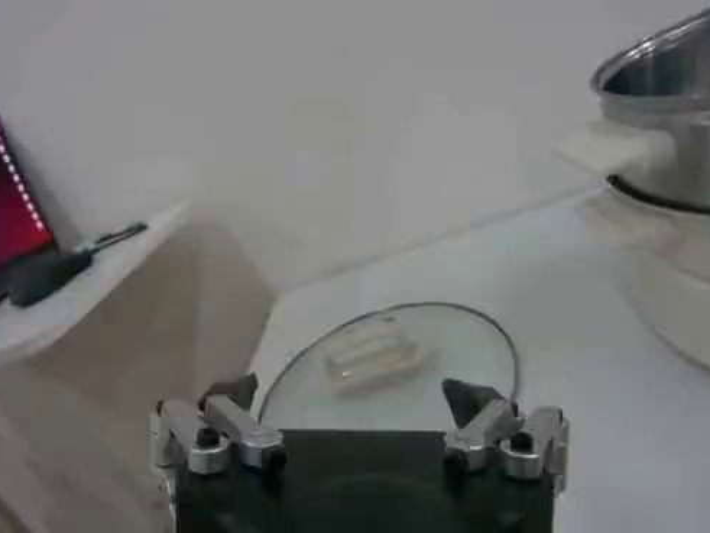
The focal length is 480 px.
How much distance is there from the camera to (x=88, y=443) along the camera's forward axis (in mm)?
1065

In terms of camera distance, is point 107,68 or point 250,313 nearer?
point 107,68

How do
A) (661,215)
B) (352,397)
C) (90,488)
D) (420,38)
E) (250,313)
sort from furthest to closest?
(90,488) > (250,313) > (420,38) > (352,397) > (661,215)

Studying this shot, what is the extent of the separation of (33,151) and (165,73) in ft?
0.935

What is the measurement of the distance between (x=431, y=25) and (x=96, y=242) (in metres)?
0.589

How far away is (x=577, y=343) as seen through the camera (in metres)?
0.460

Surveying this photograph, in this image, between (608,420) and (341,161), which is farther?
(341,161)

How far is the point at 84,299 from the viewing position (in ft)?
1.609

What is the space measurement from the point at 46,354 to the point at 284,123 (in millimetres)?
714

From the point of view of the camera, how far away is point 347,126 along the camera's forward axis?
712 mm

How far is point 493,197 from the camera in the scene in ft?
2.418

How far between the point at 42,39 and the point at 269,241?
46.2cm

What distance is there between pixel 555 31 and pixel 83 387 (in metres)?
1.082

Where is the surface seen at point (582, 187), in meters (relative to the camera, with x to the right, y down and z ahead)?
(0.333, -0.116, 0.719)

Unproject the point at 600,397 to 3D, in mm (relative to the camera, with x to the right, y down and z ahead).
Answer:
(201, 107, 400)

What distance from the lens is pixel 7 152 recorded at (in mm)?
761

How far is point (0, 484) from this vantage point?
89.2cm

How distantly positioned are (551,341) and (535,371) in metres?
0.043

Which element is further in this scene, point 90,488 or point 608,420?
point 90,488

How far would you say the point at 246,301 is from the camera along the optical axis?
0.867 metres

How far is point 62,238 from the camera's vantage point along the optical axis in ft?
2.748

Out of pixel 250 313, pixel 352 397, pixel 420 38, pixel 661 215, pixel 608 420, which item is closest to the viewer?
pixel 661 215

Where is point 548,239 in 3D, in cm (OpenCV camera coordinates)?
(25.3, -3.5, 63.9)
